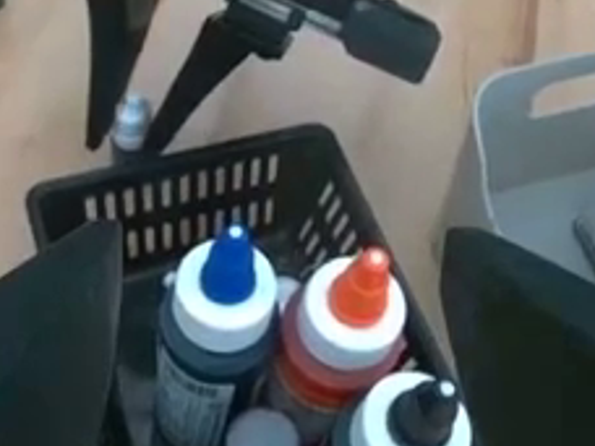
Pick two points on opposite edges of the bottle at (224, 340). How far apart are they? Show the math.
Physical size ~ 3.3 cm
Endpoints: (157, 336), (272, 344)
Size in the image = sqrt((272 - 157)**2 + (344 - 336)**2) = 115 px
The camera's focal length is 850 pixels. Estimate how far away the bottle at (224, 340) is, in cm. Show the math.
Distance from the camera = focal length * physical size / size in the image = 850 * 3.3 / 115 = 24.4 cm
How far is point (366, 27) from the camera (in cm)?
28.3
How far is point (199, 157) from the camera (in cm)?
30.0
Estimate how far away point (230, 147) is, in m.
0.30
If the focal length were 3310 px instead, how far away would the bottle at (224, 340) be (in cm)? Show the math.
Distance from the camera = focal length * physical size / size in the image = 3310 * 3.3 / 115 = 95.0 cm
